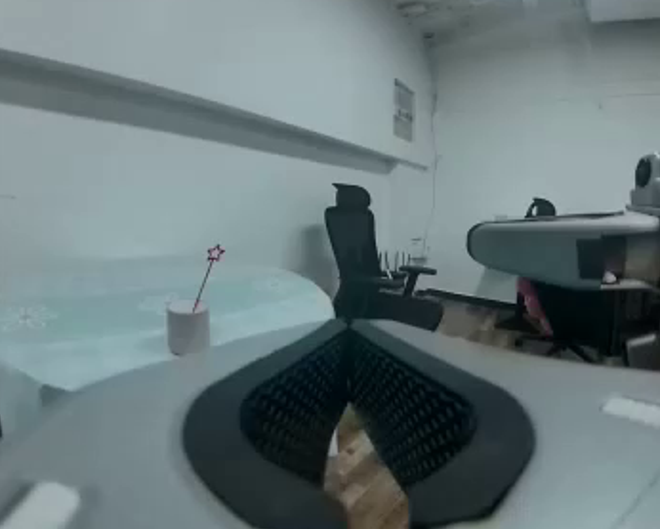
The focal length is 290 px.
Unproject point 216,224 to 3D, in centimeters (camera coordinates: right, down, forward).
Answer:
(-60.5, -19.4, 148.4)

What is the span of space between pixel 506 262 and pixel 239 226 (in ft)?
5.20

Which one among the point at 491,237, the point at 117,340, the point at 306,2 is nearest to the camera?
the point at 491,237

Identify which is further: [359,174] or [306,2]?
[359,174]

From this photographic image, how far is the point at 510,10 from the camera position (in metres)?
2.01

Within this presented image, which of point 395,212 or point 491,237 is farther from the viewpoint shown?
point 395,212

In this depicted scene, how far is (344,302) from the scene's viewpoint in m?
1.67

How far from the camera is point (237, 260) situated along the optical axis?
1.63 m

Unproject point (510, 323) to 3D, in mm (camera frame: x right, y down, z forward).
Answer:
(1616, 616, 2435)

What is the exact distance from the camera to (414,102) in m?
2.61

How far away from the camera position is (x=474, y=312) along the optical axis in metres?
2.82

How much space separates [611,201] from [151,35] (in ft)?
12.11

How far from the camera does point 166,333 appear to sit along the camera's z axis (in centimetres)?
64.2

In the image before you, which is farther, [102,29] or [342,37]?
[342,37]

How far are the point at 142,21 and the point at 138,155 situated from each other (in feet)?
1.91

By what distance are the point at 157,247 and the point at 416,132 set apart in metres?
2.61

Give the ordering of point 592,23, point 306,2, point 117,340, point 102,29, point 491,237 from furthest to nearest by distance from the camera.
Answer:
point 592,23, point 306,2, point 102,29, point 117,340, point 491,237

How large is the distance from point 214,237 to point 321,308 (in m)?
0.88

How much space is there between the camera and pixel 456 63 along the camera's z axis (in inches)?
103.74

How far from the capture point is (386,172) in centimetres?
264.0

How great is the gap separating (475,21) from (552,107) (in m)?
1.35

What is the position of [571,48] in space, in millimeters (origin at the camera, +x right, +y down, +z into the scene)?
(2546, -2057, 1828)

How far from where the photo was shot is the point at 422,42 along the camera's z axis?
261.1cm
